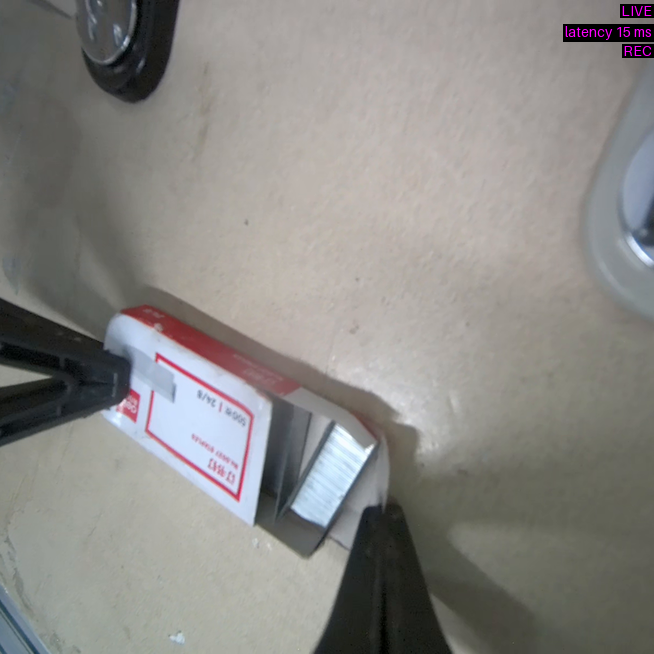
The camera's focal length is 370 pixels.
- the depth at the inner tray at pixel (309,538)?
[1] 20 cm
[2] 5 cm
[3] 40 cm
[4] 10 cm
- [4] 10 cm
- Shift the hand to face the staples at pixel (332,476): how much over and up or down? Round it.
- 1 cm to the left, 1 cm up
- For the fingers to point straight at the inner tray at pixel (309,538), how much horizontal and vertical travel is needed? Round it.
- 2 cm to the left, 1 cm down
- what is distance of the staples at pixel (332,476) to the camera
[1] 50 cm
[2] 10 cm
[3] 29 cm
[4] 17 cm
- [2] 10 cm
